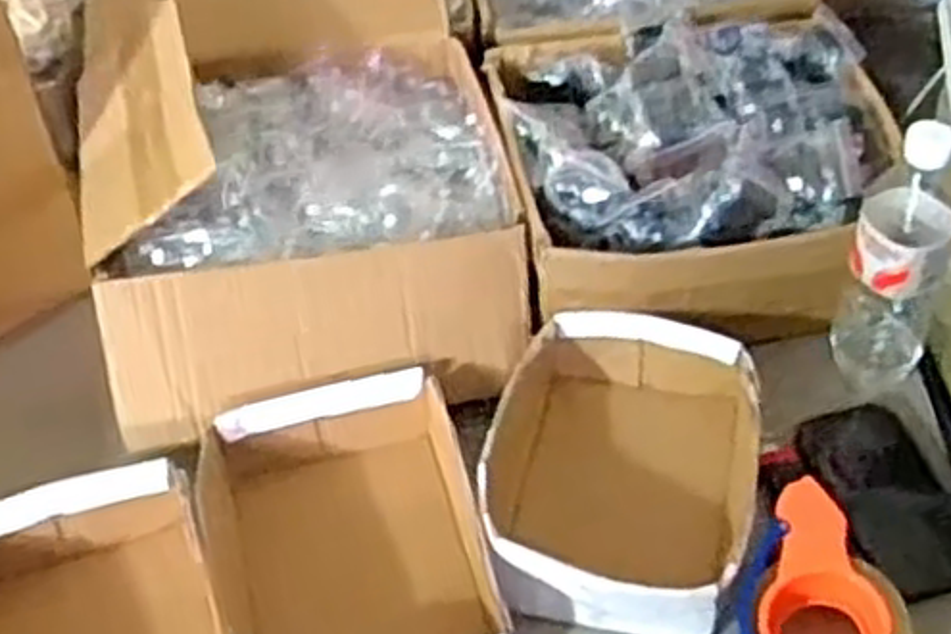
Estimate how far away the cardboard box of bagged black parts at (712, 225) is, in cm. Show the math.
Edges: (501, 129), (899, 132)
Real size ≈ 32.3 cm
Size in the image = √((899 - 501)² + (132 - 129)²) = 398 px
Focal length ≈ 1260 px
Depth = focal length × real size / size in the image = 1260 × 32.3 / 398 = 102.3 cm
